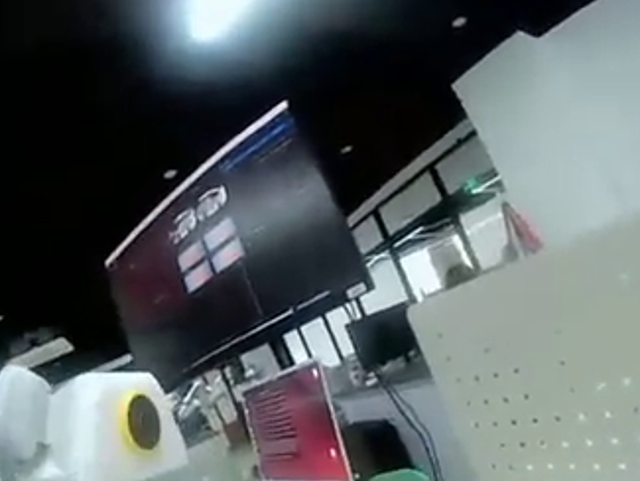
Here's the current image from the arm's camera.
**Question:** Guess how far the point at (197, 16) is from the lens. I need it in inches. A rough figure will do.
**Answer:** 67 inches

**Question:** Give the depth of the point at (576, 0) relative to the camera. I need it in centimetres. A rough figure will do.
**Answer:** 213 centimetres

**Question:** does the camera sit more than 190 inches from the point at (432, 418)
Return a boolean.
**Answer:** false

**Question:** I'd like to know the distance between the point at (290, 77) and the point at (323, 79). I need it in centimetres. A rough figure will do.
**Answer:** 25 centimetres

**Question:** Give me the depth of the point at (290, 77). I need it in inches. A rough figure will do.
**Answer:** 102 inches

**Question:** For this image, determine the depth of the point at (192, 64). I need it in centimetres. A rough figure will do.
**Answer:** 213 centimetres

